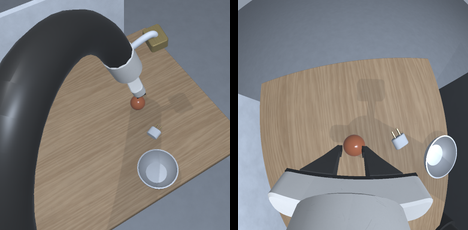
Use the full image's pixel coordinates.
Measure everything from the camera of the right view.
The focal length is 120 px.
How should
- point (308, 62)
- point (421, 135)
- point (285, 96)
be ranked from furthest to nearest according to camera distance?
point (308, 62), point (285, 96), point (421, 135)

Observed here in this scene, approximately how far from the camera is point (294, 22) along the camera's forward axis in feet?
3.424

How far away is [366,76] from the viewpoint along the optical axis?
26.5cm

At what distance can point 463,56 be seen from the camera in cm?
93.0

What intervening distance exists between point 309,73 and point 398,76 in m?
0.219

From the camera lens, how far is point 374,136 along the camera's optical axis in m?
0.246

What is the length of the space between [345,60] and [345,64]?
2.423 feet

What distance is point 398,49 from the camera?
0.936 metres

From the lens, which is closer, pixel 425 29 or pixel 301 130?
pixel 301 130

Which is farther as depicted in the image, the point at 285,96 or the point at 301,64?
the point at 301,64

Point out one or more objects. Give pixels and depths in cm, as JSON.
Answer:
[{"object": "bowl", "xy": [440, 156], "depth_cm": 22.9}, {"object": "plug", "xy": [399, 140], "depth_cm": 22.7}, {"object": "ball", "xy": [353, 145], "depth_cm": 20.3}]

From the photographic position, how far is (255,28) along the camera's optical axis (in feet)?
3.623

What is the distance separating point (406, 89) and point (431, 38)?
4.449 feet

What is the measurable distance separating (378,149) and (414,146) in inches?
3.45

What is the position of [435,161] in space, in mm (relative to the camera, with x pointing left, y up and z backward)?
(-204, -115, -228)

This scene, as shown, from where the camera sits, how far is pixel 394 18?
1.006 metres

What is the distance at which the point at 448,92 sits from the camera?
0.553 m

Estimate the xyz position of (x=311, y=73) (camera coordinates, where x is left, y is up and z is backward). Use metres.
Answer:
(0.104, 0.103, -0.270)
